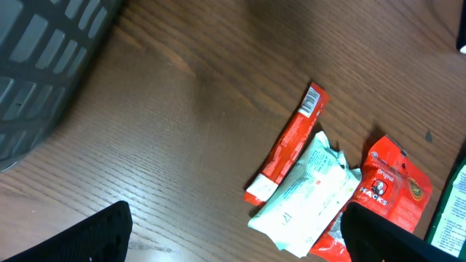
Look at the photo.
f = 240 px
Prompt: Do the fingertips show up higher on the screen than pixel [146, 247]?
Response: yes

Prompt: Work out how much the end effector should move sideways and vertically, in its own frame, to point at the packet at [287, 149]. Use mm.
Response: right: 60 millimeters, then down: 64 millimeters

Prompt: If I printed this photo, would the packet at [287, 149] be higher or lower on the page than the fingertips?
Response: higher

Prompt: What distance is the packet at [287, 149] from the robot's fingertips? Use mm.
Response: 184 millimeters

